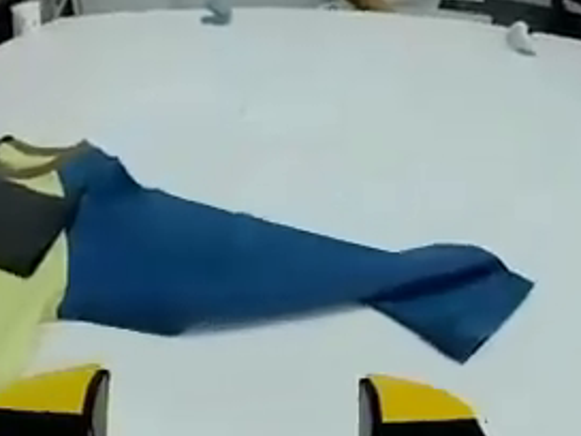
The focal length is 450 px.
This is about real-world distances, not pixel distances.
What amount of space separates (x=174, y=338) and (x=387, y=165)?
0.829ft

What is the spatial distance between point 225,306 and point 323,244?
0.09 meters

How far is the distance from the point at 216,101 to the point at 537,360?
1.464 ft

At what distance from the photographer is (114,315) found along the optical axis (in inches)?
10.38

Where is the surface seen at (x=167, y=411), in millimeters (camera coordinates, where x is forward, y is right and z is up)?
(218, -61, -104)

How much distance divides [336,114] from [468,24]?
60.9 cm

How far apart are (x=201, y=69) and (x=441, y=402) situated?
617 mm

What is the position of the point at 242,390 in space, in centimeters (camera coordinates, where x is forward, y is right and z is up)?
(23.2, -2.3, -9.3)

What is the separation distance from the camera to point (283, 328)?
26.7 cm

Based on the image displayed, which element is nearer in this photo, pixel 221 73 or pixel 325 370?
pixel 325 370

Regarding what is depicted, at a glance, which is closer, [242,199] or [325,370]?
[325,370]

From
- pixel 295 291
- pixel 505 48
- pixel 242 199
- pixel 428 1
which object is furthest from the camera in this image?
pixel 428 1

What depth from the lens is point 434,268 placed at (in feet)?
0.94

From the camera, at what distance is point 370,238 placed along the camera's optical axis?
1.093 ft

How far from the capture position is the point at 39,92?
1.917ft

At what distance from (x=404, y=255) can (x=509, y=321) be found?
0.09 m

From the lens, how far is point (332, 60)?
65.5 cm

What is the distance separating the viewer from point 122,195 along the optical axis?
36.2cm

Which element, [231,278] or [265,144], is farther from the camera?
[265,144]

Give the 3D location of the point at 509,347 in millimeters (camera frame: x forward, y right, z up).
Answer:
(249, 137, -81)

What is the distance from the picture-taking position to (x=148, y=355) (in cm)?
24.6

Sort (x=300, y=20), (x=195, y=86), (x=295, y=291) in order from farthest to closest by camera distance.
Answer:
(x=300, y=20), (x=195, y=86), (x=295, y=291)

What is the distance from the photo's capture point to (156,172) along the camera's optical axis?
40.5cm
